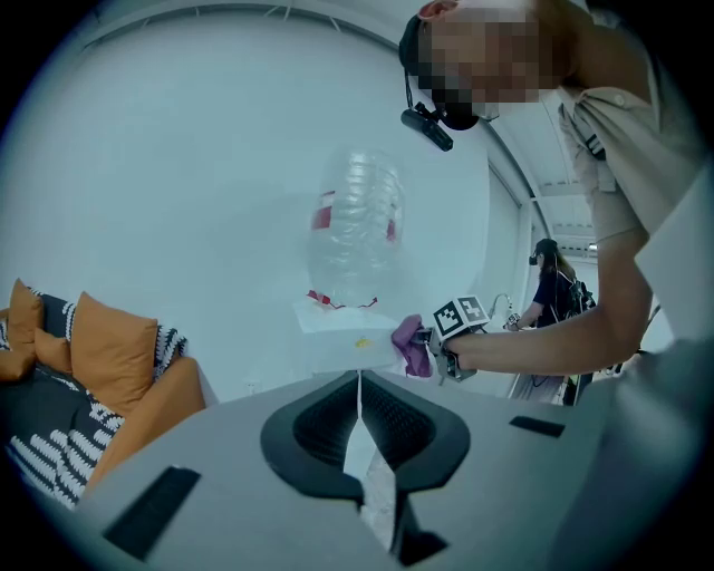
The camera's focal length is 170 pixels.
**Question:** In this image, which is closer: the surface at <225, 311> or the surface at <356, 170>?
**Answer:** the surface at <356, 170>

**Question:** In this image, which is closer: the surface at <456, 348> or the surface at <378, 355>?
**Answer:** the surface at <456, 348>

**Question:** In this image, which is closer: the surface at <359, 317> or the surface at <497, 303>?
**Answer:** the surface at <359, 317>

**Question:** Tell me how far into the scene the surface at <395, 167> sits, measured from the camera. Measure in mm. Roughly is fine.
**Answer:** roughly 447 millimetres

